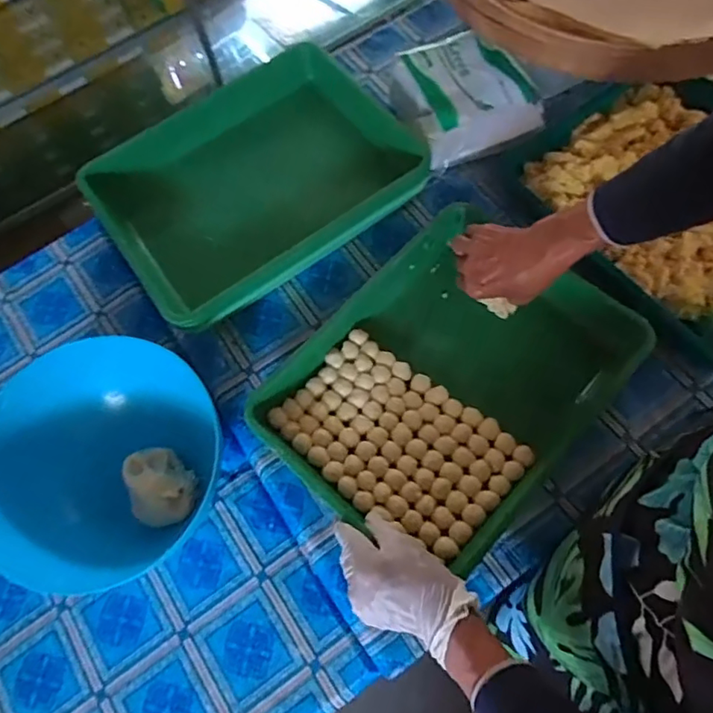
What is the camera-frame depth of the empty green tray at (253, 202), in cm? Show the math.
Opposite edges: (128, 263), (389, 111)
Actual span across the line of sight ≈ 36.3 cm
Span in pixels = √((389 − 128)² + (263 − 111)²) = 302 px
Focal length ≈ 540 px
Depth = focal length × actual span ÷ span in pixels = 540 × 36.3 ÷ 302 = 64.9 cm
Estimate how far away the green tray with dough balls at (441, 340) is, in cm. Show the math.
Opposite edges: (569, 272), (360, 528)
Actual span across the line of sight ≈ 34.5 cm
Span in pixels = √((569 − 360)² + (528 − 272)²) = 330 px
Depth = focal length × actual span ÷ span in pixels = 540 × 34.5 ÷ 330 = 56.5 cm
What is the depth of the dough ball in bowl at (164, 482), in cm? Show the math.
Opposite edges: (159, 447), (159, 527)
Actual span across the line of sight ≈ 8.7 cm
Span in pixels = 527 − 447 = 80 px
Depth = focal length × actual span ÷ span in pixels = 540 × 8.7 ÷ 80 = 58.7 cm
